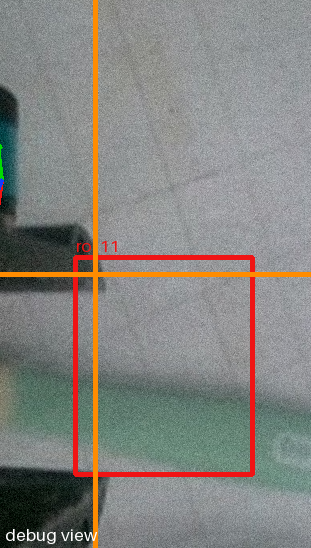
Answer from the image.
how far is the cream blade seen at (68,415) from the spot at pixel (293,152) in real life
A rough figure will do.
~82 millimeters

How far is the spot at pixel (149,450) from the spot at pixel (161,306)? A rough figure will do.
~30 millimeters

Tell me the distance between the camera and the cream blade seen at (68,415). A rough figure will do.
~135 millimeters

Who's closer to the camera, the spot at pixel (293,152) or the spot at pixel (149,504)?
The spot at pixel (149,504)

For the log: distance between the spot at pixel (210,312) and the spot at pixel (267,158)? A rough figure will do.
~39 millimeters

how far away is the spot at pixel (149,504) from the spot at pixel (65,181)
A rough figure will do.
~70 millimeters

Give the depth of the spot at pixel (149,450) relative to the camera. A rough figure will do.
~145 millimeters

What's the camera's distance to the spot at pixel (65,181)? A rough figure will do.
~141 millimeters

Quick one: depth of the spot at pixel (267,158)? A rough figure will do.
~166 millimeters

